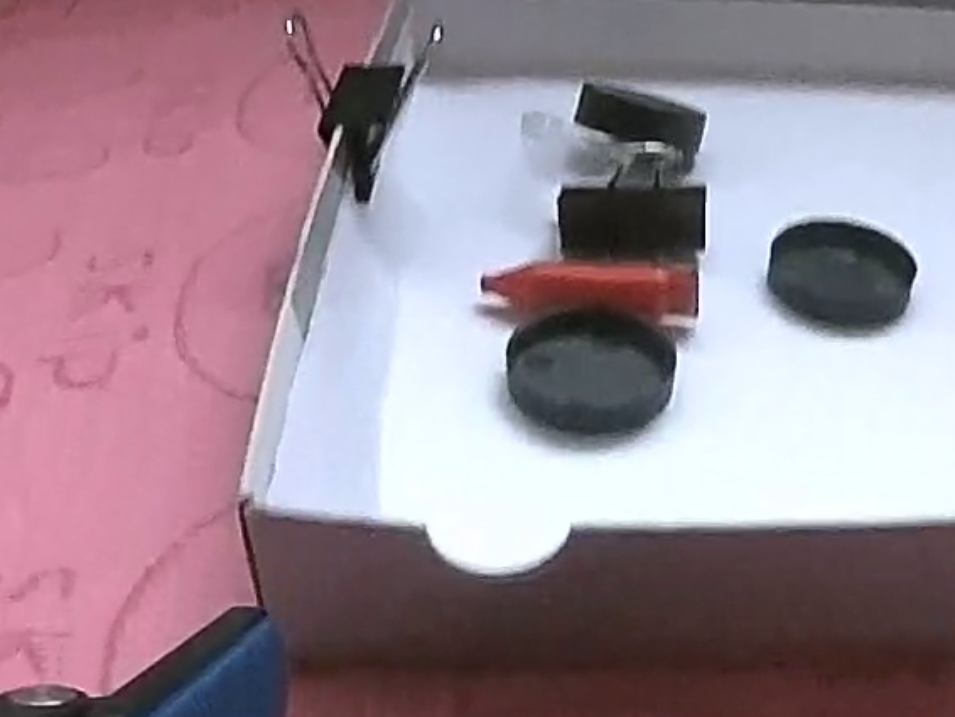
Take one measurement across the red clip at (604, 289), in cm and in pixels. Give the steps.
Physical size ≈ 4.7 cm
Edges: (481, 284), (698, 294)
Size in the image = √((698 − 481)² + (294 − 284)²) = 217 px
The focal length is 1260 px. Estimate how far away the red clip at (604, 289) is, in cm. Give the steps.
Depth = focal length × physical size ÷ size in the image = 1260 × 4.7 ÷ 217 = 27.3 cm
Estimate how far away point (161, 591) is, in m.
0.207
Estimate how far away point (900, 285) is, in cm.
28.4
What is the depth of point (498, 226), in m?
0.302
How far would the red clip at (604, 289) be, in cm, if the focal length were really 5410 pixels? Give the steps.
Depth = focal length × physical size ÷ size in the image = 5410 × 4.7 ÷ 217 = 117.2 cm
